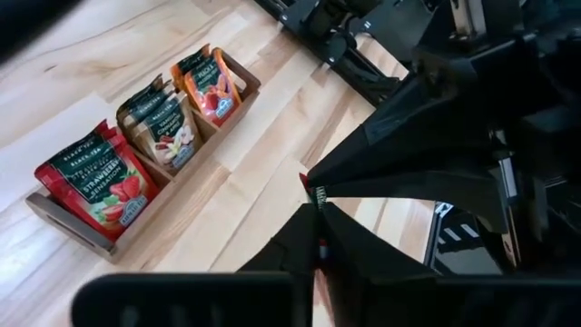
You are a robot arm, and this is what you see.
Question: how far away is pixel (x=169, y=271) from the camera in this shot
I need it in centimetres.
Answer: 29.1 cm

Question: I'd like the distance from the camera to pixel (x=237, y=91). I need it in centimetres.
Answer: 36.9 cm

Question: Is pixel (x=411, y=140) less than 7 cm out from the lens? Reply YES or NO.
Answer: NO

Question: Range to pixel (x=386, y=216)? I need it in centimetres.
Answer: 46.0 cm

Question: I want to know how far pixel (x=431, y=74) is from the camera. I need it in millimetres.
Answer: 119 mm

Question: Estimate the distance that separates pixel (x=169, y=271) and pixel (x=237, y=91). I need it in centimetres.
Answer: 22.0 cm

